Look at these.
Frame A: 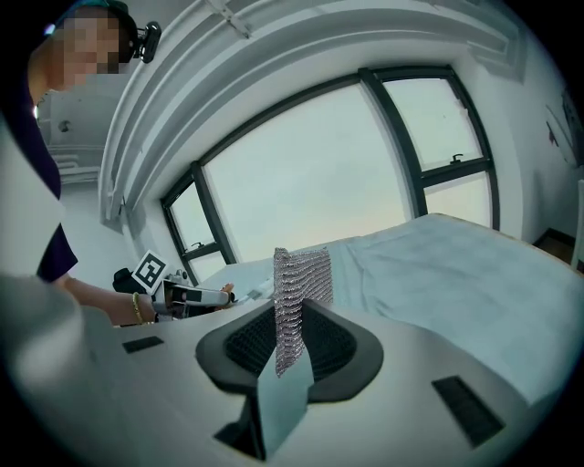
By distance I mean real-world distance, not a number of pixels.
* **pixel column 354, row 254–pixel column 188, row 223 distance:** 186.6 centimeters
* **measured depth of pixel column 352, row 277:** 34.5 centimeters
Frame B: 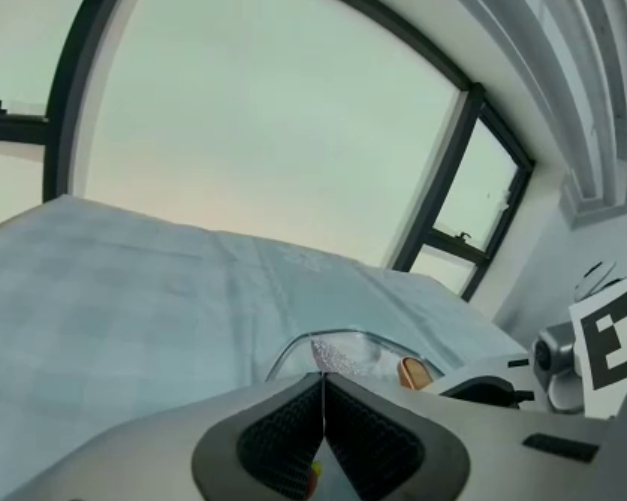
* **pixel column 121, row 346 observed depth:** 19.0 centimeters
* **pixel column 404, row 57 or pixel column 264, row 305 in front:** pixel column 264, row 305
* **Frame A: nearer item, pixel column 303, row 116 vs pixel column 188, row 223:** pixel column 303, row 116
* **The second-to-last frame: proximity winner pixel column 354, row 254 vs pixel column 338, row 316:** pixel column 338, row 316
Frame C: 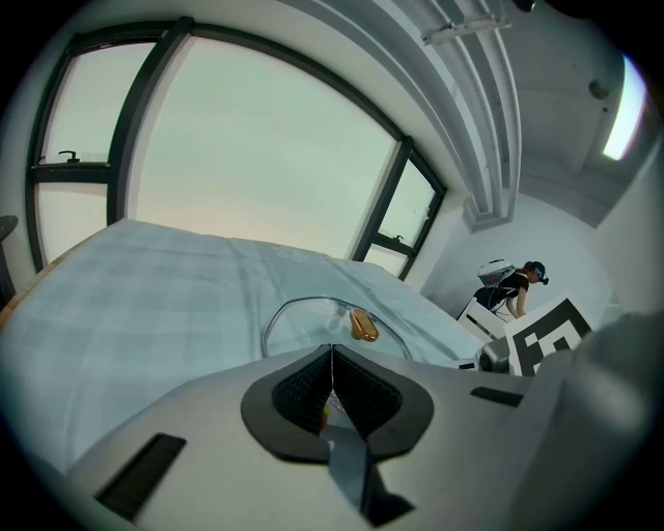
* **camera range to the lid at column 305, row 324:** 29.9 centimeters
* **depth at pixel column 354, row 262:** 85.7 centimeters
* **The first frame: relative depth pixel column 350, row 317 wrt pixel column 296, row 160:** -90.3 centimeters
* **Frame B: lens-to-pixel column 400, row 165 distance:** 105.9 centimeters
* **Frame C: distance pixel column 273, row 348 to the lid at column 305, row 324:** 9.0 centimeters
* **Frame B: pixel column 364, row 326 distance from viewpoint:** 39.5 centimeters
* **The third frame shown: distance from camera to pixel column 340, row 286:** 52.3 centimeters
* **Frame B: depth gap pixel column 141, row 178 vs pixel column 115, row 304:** 51.8 centimeters
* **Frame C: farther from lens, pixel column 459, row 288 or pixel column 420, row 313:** pixel column 459, row 288
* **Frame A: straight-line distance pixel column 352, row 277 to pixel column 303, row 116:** 113.3 centimeters
